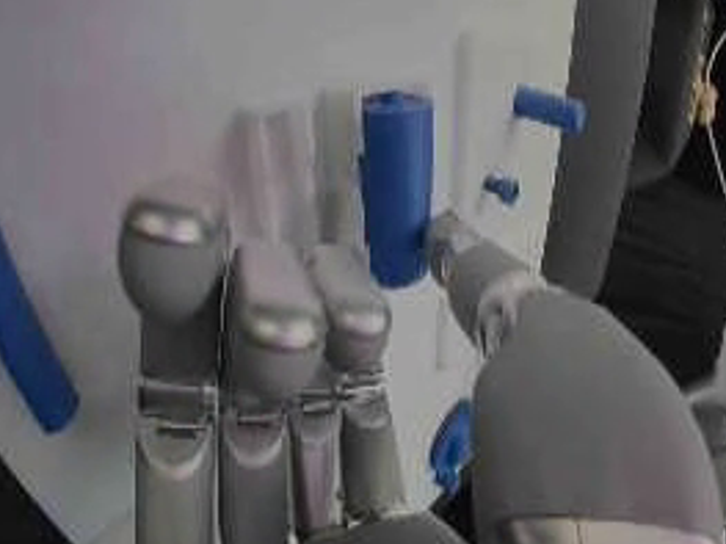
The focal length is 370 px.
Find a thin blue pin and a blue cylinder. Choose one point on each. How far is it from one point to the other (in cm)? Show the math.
Thin blue pin: at (545, 109), depth ≈ 18.9 cm
Blue cylinder: at (398, 125), depth ≈ 11.7 cm
Difference across the image ≈ 9.1 cm
Depth difference = 18.9 − 11.7 = 7.2 cm
Straight-line distance = √(difference across the image² + depth difference²) = √(9.1² + 7.2²) = 11.6 cm
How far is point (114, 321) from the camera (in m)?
0.09
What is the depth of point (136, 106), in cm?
8.1
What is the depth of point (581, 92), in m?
0.30
